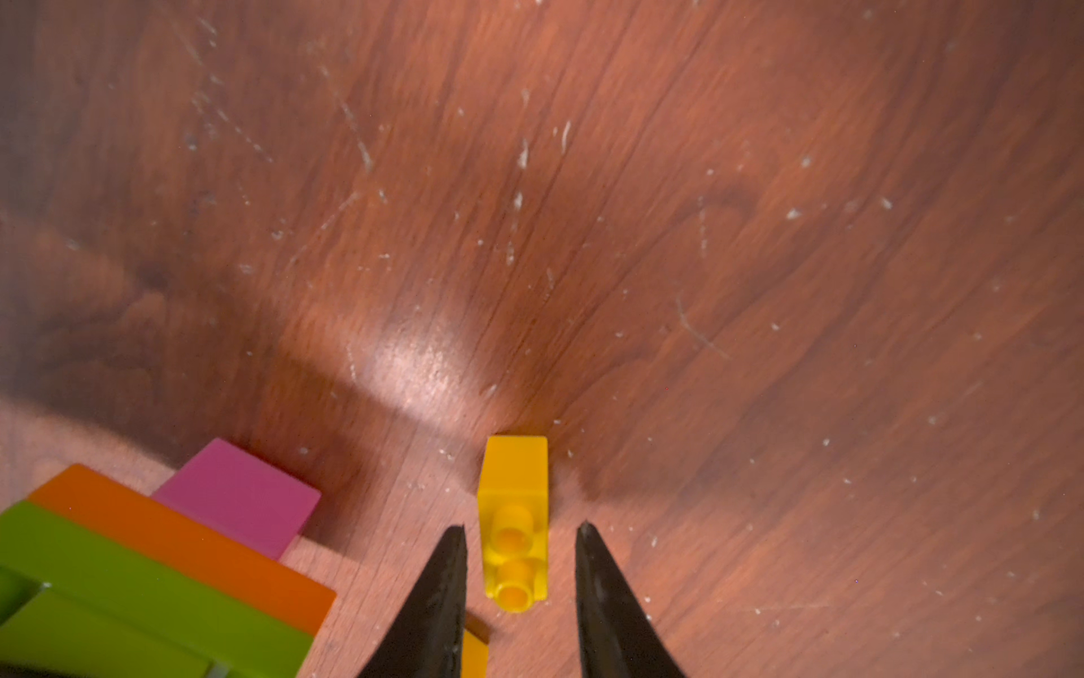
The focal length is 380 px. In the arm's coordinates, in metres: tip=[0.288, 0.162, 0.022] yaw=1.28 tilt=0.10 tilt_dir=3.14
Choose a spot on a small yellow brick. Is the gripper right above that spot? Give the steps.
Small yellow brick: at (514, 487)
Going straight down, the gripper lands at: (526, 549)
Error right in the picture: about -0.003 m
Error up in the picture: about 0.021 m
Picture right, in the arm's axes = (cos(yaw), sin(yaw)) = (cos(1.28), sin(1.28)) = (0.287, 0.958)
Picture up, in the arm's axes = (-sin(yaw), cos(yaw)) = (-0.958, 0.287)
Move = error right * picture right + error up * picture up = -0.003 * (0.287, 0.958) + 0.021 * (-0.958, 0.287) = (-0.021, 0.003) m
Goal = tip + move = (0.288, 0.162) + (-0.021, 0.003) = (0.267, 0.165) m
Distance to move = sqrt((-0.021)^2 + 0.003^2) = 0.021 m
Lined up (within 0.02 m)? 0.021 >= 0.02, so no
